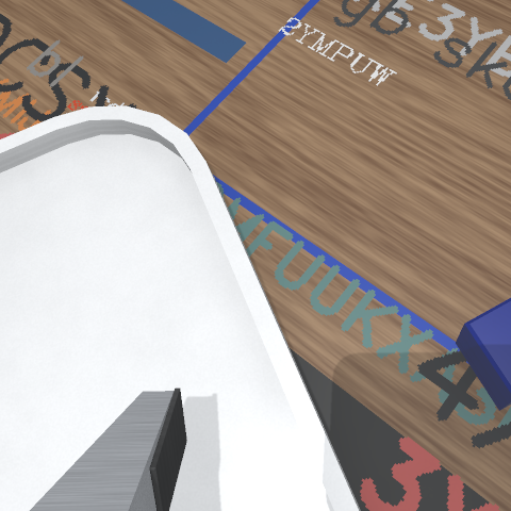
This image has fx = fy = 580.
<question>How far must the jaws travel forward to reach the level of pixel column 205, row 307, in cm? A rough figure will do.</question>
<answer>5</answer>
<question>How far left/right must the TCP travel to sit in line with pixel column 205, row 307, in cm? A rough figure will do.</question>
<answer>left: 5</answer>
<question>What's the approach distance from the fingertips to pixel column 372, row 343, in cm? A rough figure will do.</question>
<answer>4</answer>
